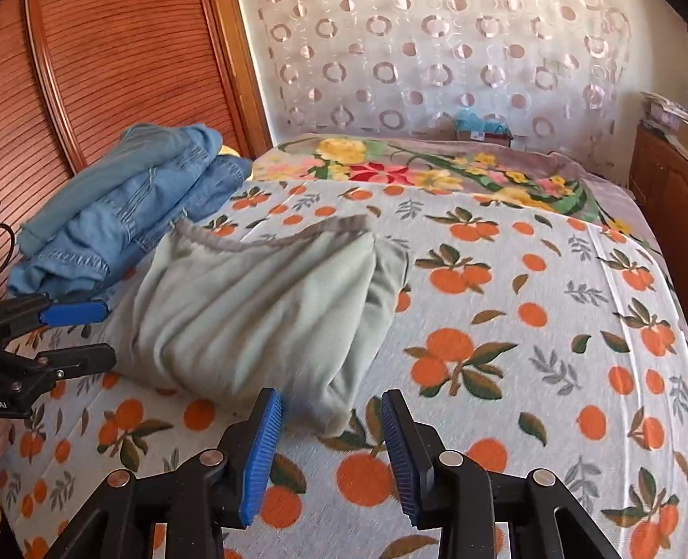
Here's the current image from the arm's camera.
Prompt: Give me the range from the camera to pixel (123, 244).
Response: About 25.9 cm.

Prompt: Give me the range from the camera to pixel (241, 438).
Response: About 8.2 cm.

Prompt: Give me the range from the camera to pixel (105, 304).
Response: About 21.4 cm.

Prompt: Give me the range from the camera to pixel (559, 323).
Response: About 17.5 cm.

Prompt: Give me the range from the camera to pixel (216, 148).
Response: About 35.3 cm.

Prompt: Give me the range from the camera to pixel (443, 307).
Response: About 19.8 cm.

